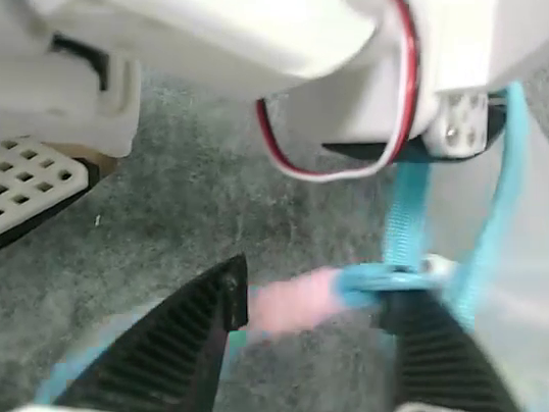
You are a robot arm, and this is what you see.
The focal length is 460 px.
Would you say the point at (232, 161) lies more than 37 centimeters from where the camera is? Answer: No
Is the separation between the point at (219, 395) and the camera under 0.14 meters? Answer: No
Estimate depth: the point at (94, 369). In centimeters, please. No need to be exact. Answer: 9 centimeters
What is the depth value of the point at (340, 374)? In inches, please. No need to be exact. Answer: 10 inches
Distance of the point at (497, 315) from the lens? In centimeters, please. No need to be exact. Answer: 27 centimeters
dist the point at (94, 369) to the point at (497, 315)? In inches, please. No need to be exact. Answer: 10 inches
